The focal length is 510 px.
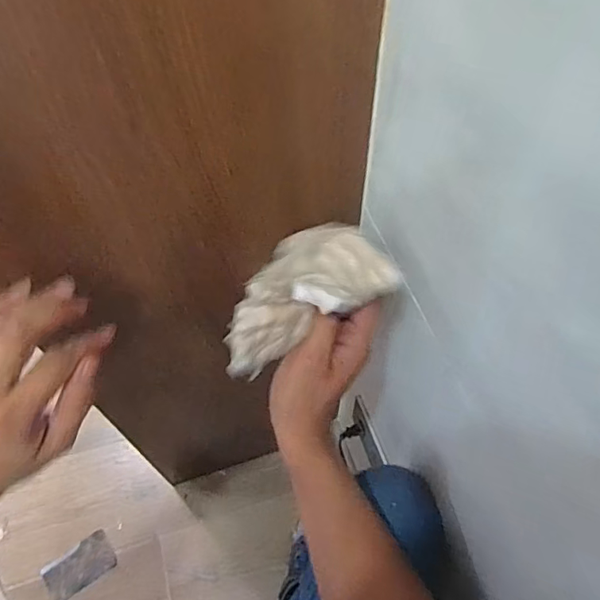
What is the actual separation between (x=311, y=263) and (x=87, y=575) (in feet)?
2.599

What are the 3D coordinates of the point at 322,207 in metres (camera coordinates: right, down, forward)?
(0.020, -0.084, 0.461)

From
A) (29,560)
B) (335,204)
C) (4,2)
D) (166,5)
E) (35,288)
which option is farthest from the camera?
(29,560)

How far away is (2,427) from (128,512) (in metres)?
0.702

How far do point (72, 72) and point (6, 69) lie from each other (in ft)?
0.111

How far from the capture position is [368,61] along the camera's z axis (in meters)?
0.351

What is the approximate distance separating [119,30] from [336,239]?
0.677 feet

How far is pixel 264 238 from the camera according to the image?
0.475 m

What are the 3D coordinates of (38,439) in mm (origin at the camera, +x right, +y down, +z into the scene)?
(-180, 96, 350)

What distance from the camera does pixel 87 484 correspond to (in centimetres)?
97.6

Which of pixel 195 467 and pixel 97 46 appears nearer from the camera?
pixel 97 46

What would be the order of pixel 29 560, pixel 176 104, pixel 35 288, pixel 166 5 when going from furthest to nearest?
pixel 29 560, pixel 35 288, pixel 176 104, pixel 166 5

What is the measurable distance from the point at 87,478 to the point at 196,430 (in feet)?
0.747

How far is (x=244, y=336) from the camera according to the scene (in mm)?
428

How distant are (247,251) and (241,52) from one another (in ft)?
0.654

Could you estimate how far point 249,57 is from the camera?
32.1cm

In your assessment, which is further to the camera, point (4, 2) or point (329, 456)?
point (329, 456)

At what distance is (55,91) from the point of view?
11.95 inches

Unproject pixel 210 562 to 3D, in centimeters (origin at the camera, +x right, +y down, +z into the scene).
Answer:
(-15.9, 46.9, 90.8)

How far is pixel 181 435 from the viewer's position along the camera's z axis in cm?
98.4

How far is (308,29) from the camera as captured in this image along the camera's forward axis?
31.8 centimetres

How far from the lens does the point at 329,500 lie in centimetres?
39.4

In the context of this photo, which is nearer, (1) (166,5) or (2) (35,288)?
(1) (166,5)
